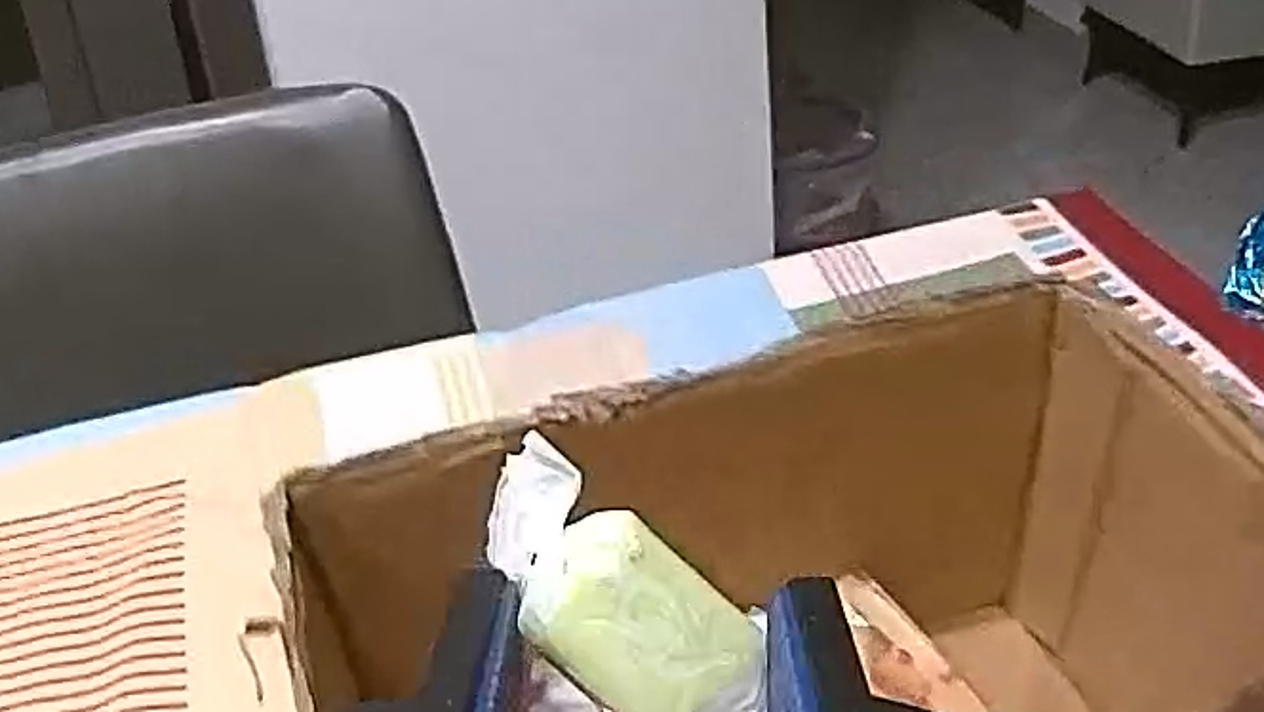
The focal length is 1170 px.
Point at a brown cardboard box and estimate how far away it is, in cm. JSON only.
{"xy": [1106, 553], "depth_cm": 34.4}
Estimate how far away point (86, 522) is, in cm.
49.8
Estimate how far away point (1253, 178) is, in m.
2.10
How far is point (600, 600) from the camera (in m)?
0.12
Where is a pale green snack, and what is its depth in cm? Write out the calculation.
Position in the image: (640, 631)
Endpoints: (592, 695), (699, 576)
Span in pixels = √((699 - 592)² + (695 - 576)²) = 160 px
Actual span ≈ 1.7 cm
Depth = focal length × actual span / span in pixels = 1170 × 1.7 / 160 = 12.4 cm
